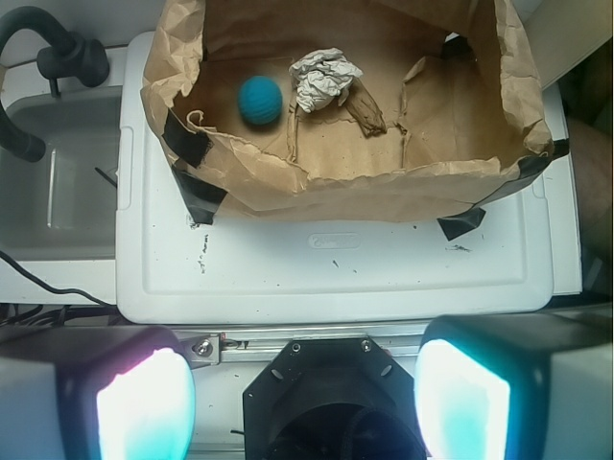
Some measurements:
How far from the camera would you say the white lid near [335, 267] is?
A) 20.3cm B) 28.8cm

B) 28.8cm

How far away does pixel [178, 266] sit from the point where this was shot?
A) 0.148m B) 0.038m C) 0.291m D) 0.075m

C) 0.291m

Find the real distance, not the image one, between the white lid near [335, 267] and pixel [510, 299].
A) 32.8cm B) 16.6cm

B) 16.6cm

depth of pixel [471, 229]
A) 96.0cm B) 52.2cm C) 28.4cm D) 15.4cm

C) 28.4cm

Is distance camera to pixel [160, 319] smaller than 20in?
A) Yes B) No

A) Yes

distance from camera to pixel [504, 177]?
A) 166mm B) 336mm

A) 166mm

